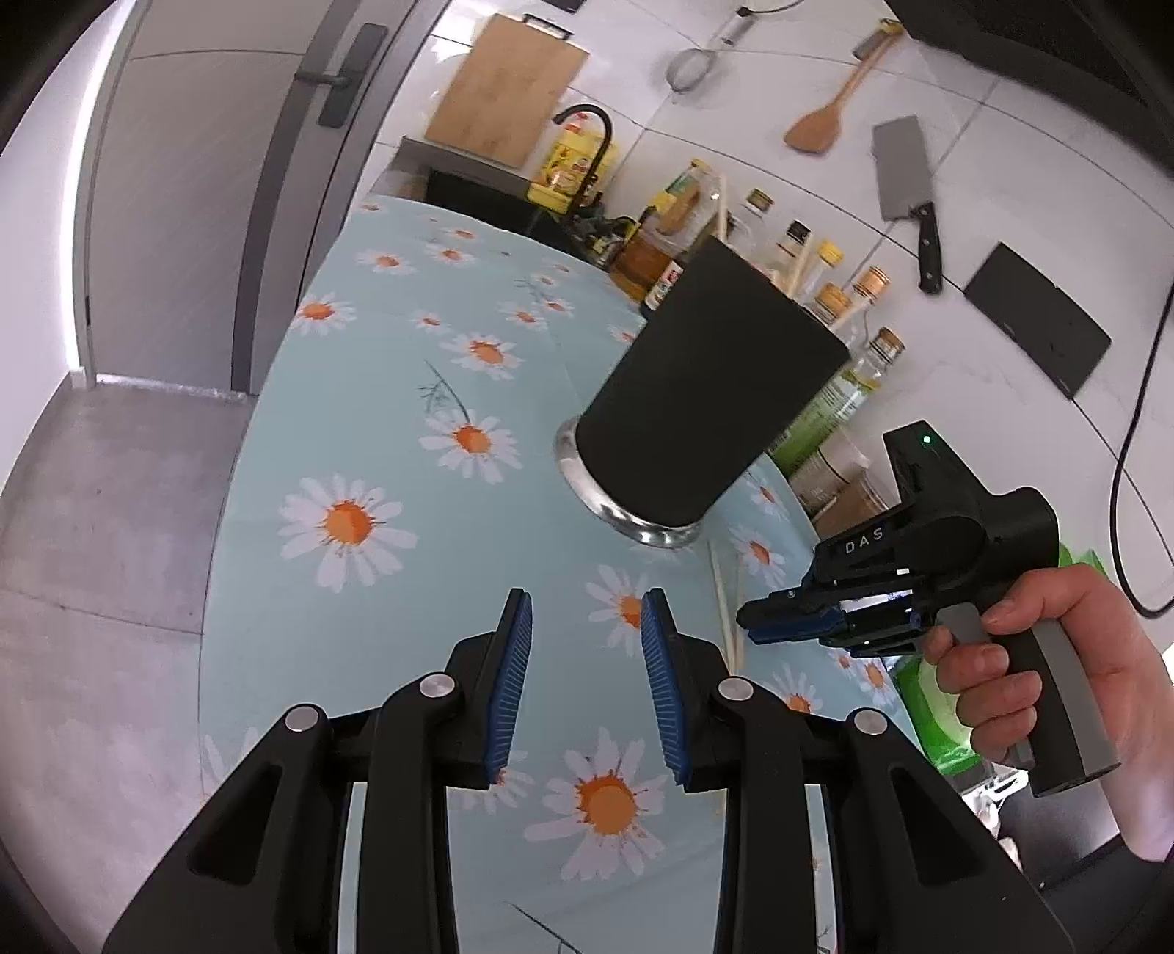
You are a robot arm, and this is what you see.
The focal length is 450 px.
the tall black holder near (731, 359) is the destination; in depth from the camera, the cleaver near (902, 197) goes closer
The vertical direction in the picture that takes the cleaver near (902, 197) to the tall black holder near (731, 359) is down.
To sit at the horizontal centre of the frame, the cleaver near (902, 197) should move left.
